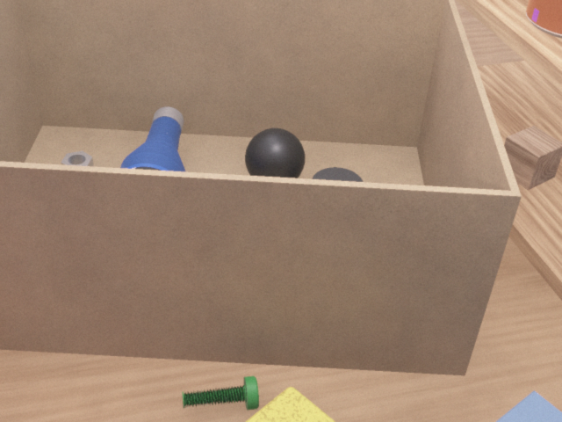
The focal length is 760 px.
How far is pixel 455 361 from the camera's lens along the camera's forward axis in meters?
0.56

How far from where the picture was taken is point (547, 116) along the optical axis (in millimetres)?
832

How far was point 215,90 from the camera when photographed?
76.0 cm

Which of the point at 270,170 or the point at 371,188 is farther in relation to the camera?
the point at 270,170

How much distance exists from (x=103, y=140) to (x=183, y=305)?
0.30 metres

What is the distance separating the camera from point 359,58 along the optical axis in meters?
0.73

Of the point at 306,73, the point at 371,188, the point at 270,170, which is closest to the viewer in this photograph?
the point at 371,188

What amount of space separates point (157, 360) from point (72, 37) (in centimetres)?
33.7

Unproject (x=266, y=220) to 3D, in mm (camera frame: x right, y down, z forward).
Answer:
(-9, 6, 479)

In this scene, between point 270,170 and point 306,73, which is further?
point 306,73

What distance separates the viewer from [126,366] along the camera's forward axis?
0.56 meters

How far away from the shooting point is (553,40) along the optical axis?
0.63 meters

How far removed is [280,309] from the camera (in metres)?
0.53

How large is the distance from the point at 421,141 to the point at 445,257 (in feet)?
0.98

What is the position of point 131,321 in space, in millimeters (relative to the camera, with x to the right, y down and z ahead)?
(-106, 78, 543)

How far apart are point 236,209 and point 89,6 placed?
0.34 m

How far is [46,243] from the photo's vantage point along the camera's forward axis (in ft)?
1.63

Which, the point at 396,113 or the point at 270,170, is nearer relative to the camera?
the point at 270,170

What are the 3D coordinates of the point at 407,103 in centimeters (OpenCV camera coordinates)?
(12.7, -10.7, 76.2)

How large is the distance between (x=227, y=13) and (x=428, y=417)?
40.0 cm

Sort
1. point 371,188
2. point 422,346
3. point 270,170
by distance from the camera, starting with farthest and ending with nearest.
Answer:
point 270,170
point 422,346
point 371,188

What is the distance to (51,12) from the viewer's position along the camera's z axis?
2.339 ft

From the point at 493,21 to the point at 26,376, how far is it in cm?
47.8
